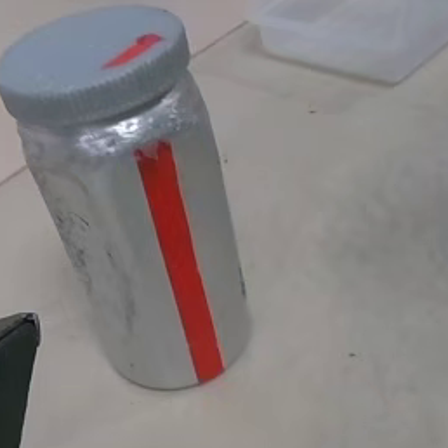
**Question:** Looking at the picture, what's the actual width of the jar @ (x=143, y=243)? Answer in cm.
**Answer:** 4.8 centimeters

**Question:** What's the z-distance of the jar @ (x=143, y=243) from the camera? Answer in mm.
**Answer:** 183 millimeters

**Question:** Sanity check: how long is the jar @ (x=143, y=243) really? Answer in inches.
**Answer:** 4.6 inches

